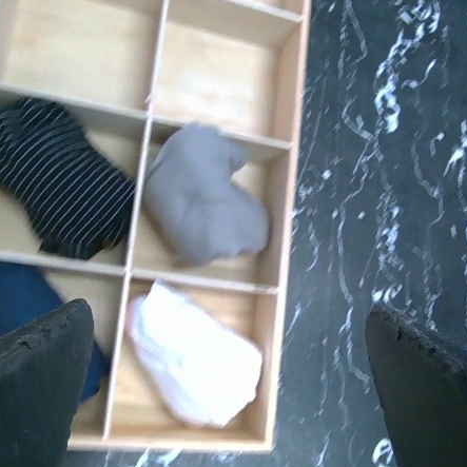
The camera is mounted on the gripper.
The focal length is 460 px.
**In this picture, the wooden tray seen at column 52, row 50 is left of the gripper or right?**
Left

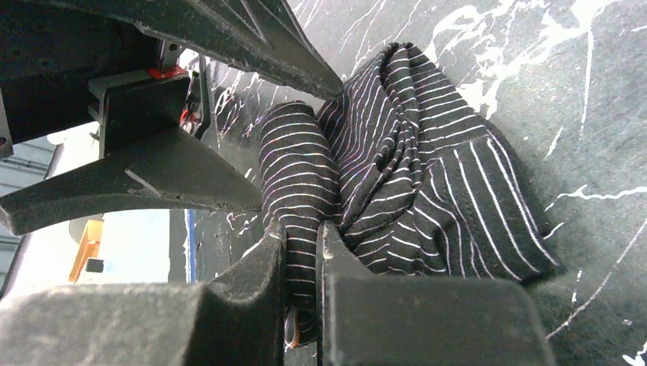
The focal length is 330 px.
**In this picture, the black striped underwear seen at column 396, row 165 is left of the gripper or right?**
Right

